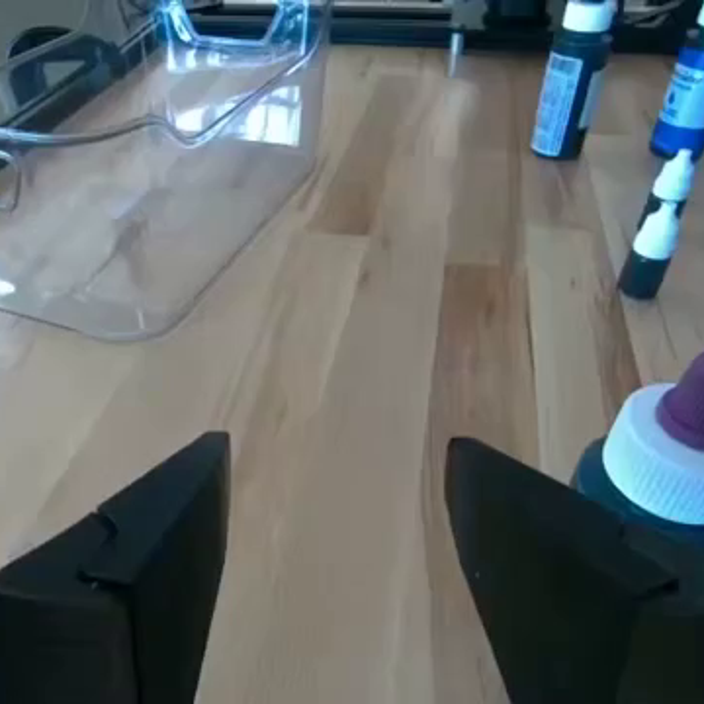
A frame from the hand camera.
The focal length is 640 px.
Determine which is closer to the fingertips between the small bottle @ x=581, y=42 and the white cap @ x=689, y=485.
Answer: the white cap
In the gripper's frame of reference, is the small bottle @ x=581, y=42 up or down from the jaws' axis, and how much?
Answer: 10.7 cm up
